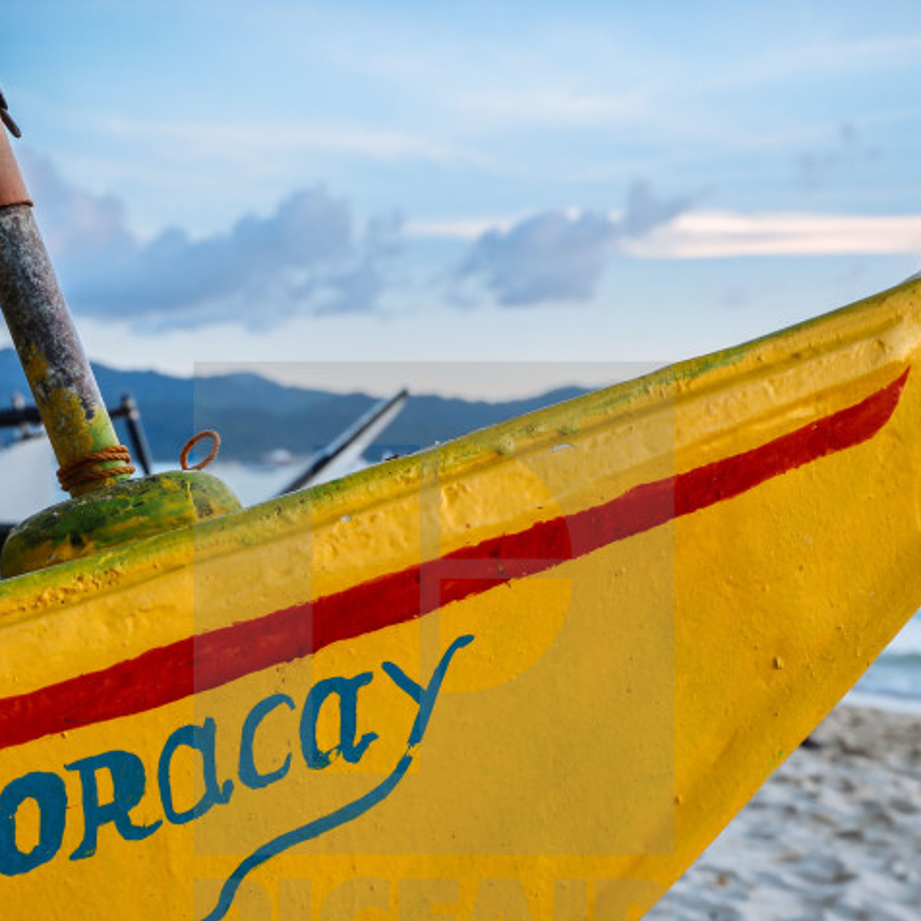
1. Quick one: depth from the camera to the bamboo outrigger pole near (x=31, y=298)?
35.4 in.
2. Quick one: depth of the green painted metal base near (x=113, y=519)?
32.6 in.
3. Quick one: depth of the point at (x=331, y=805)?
31.4 in.
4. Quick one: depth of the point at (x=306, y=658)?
30.3 in.
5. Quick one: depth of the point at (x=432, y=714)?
32.1 in.
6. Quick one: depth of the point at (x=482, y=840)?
33.5 in.
